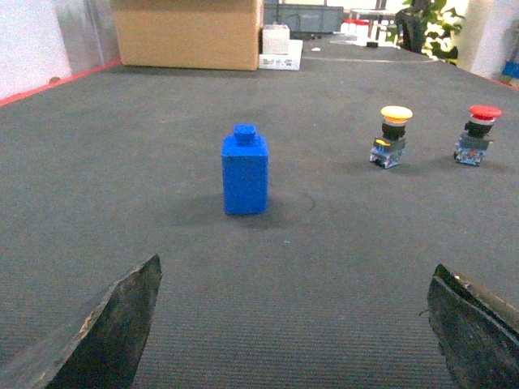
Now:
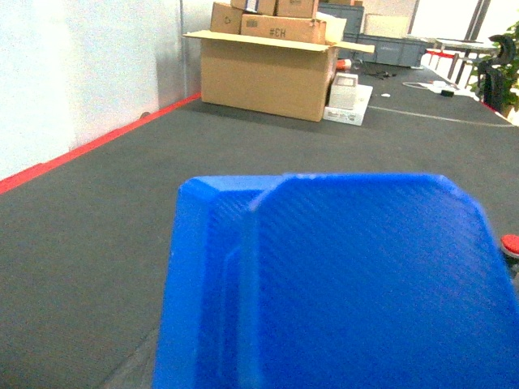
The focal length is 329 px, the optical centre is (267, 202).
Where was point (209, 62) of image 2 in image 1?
[123, 17]
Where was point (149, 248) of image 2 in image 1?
[80, 183]
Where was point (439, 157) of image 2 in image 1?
[381, 85]
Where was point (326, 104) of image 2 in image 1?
[260, 52]
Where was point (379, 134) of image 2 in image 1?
[319, 74]
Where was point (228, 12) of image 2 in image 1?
out of view
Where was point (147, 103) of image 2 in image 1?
[54, 67]
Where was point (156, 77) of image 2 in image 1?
[62, 36]
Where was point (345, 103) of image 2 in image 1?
[279, 48]
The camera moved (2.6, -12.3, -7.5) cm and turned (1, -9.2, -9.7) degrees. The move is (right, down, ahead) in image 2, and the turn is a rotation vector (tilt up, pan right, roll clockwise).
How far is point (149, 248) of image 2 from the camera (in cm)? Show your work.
Match in image 1: (80, 183)
Lens distortion: small
With the camera's turn undone = (80, 183) rotated by (-1, 9.2, 9.7) degrees = (149, 165)
Disparity in y = 165 - 248 = -83 px
Pixels from centre = 165 - 202 = -37 px
Depth = (focal length * move down - pixels from centre * move ahead) / disparity = (329 * (-12.3) - (-37) * (-7.5)) / (-83) = (-4046.7 - 277.5) / (-83) = -4324.2 / (-83) = 52.1 cm
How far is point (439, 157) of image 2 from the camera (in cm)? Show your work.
Match in image 1: (381, 85)
Lens distortion: small
With the camera's turn undone = (381, 85) rotated by (-1, 9.2, 9.7) degrees = (463, 110)
Disparity in y = 110 - 157 = -47 px
Pixels from centre = 110 - 202 = -92 px
Depth = (focal length * move down - pixels from centre * move ahead) / disparity = (329 * (-12.3) - (-92) * (-7.5)) / (-47) = (-4046.7 - 690) / (-47) = -4736.7 / (-47) = 100.8 cm
